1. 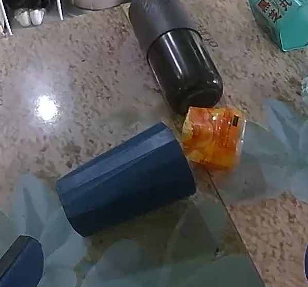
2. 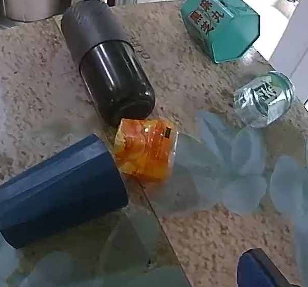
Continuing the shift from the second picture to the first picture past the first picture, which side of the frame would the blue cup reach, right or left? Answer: right
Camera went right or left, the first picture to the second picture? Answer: right
